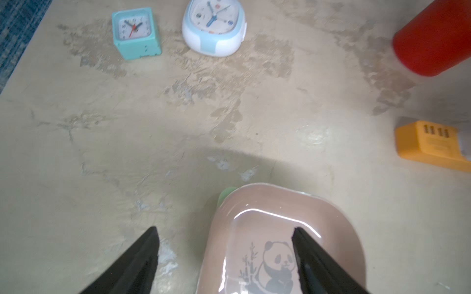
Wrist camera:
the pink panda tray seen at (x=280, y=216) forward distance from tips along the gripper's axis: 8.0 centimeters
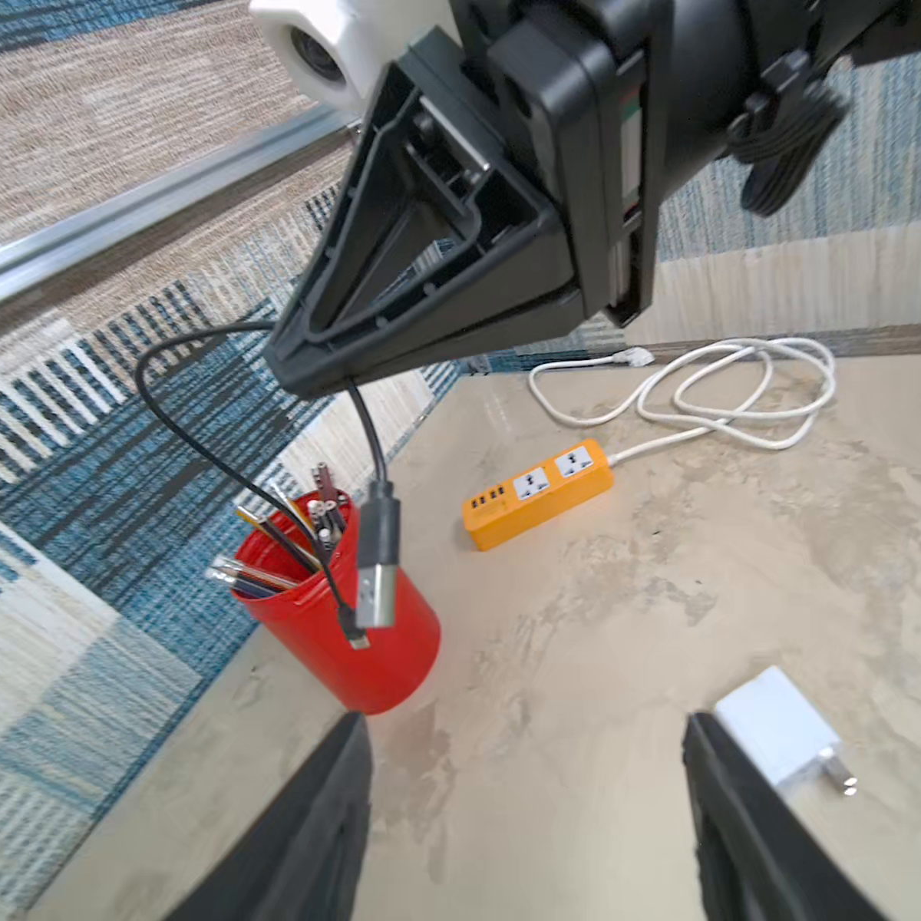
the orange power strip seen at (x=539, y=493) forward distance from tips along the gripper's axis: 38.3 centimeters
